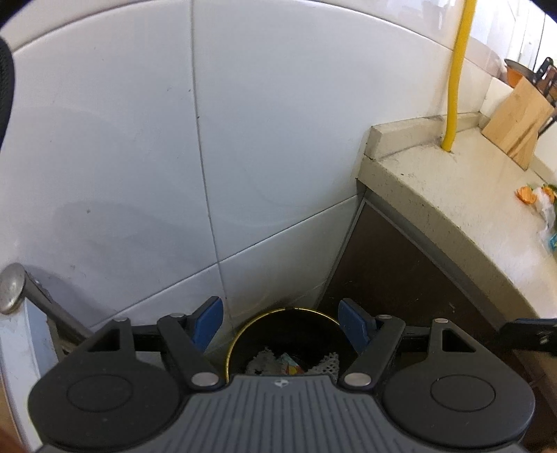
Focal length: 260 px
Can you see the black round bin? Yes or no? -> yes
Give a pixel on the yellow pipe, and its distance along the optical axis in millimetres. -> (456,77), 276 mm
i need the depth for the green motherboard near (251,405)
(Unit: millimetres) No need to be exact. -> not in this picture
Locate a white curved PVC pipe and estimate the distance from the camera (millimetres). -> not found
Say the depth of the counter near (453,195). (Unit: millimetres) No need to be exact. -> 273
